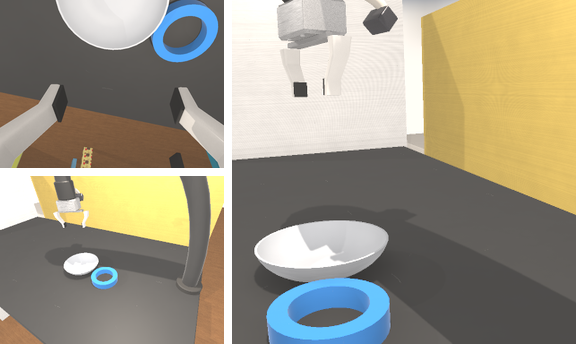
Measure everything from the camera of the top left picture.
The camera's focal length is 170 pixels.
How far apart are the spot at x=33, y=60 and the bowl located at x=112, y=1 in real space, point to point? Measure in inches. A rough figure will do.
The real-world distance between the spot at x=33, y=60 and the bowl located at x=112, y=1 is approximately 8 in.
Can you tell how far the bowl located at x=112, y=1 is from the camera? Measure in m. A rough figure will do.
From the viewpoint of this photo, the bowl located at x=112, y=1 is 0.27 m away.
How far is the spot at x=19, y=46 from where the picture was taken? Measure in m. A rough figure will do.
The estimated depth of the spot at x=19, y=46 from the camera is 0.34 m.
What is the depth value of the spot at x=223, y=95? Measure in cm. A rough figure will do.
Seen from the camera, the spot at x=223, y=95 lies at a depth of 43 cm.
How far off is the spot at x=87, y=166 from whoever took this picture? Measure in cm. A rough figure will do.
The range from the camera to the spot at x=87, y=166 is 228 cm.
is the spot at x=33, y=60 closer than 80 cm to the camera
yep
